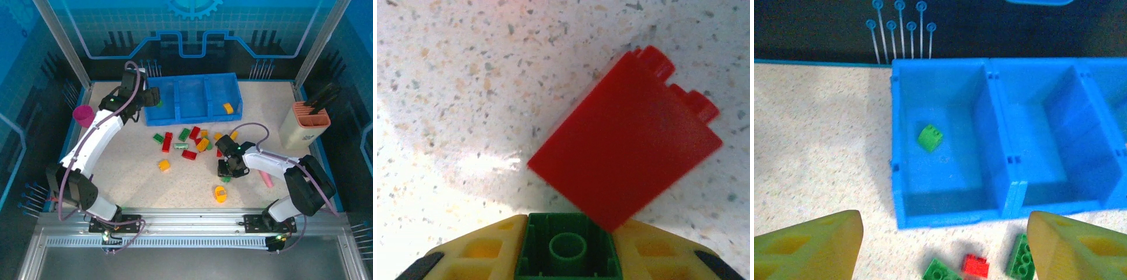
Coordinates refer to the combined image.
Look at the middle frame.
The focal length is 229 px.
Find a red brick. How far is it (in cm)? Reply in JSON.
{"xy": [627, 140], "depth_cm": 5.5}
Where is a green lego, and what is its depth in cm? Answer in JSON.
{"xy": [566, 243], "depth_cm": 8.1}
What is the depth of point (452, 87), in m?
0.089
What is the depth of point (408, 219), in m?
0.117
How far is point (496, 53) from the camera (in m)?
0.083
